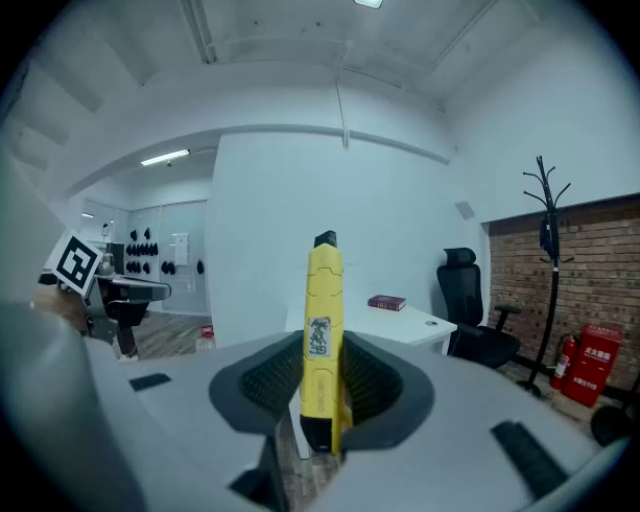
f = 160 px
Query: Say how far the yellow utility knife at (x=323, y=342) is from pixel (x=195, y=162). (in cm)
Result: Around 438.5 cm.
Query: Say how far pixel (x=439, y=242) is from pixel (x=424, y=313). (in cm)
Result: Around 85.5 cm.
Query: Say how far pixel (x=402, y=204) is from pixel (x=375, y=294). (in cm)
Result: Around 80.3 cm.
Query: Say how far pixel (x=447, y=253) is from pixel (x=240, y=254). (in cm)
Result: Around 165.2 cm.
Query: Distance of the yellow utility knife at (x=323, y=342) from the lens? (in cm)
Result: Around 10.1 cm.
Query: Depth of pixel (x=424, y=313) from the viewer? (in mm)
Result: Around 818 mm.
